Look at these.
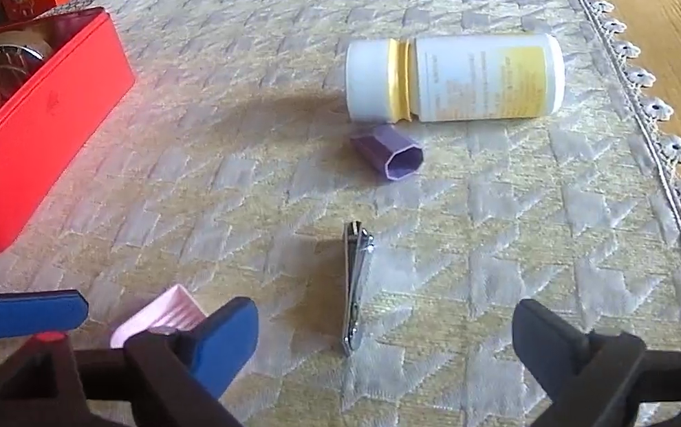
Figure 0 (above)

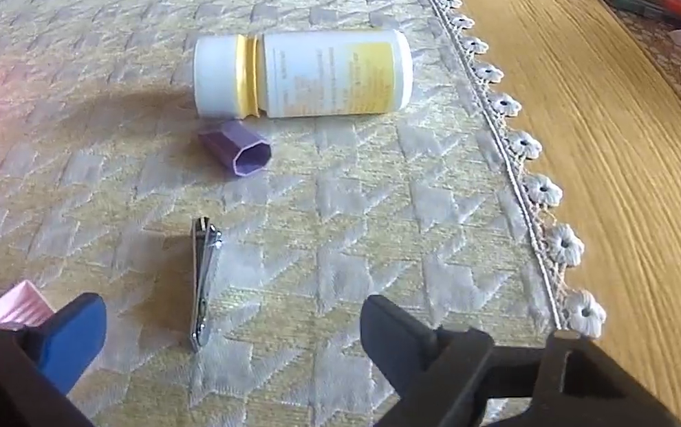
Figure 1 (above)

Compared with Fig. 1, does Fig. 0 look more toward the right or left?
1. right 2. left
2. left
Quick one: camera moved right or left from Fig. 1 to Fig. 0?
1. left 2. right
1. left
